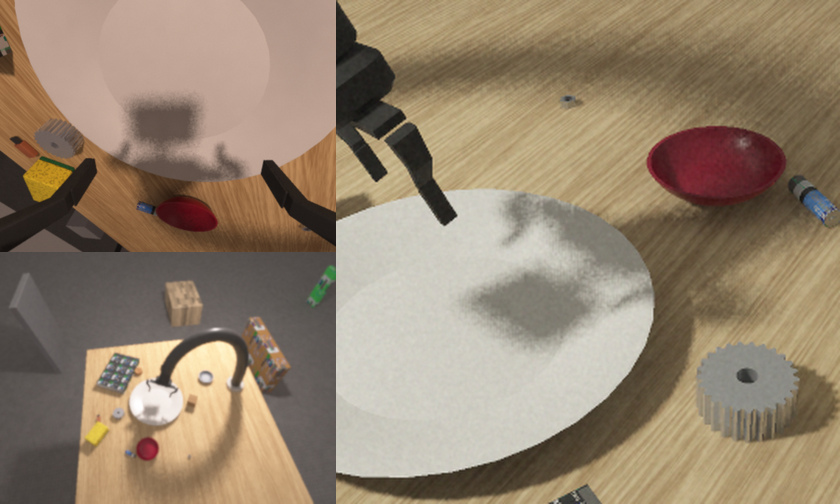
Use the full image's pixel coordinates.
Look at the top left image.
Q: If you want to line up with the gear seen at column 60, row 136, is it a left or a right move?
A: left
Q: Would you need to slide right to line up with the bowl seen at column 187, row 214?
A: Yes.
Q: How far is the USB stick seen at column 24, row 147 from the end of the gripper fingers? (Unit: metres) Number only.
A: 0.301
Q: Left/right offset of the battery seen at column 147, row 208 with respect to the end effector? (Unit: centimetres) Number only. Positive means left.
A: 5.8
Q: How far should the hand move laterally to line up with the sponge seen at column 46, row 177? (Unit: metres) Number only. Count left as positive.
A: 0.205
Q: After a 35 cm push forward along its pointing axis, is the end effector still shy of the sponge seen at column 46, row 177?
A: No.
